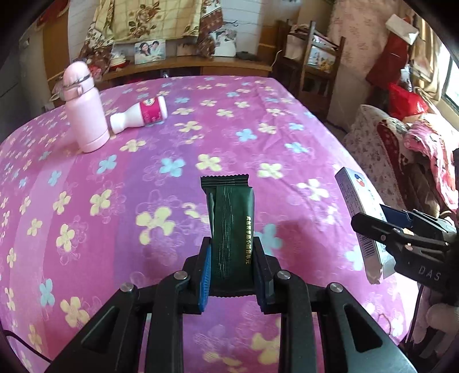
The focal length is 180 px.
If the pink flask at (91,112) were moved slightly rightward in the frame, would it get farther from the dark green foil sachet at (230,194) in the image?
No
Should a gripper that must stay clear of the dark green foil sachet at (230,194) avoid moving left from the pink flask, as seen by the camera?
No
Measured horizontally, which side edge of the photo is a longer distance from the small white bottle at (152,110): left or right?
Right
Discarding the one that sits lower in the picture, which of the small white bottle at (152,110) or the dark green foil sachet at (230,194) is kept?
The small white bottle
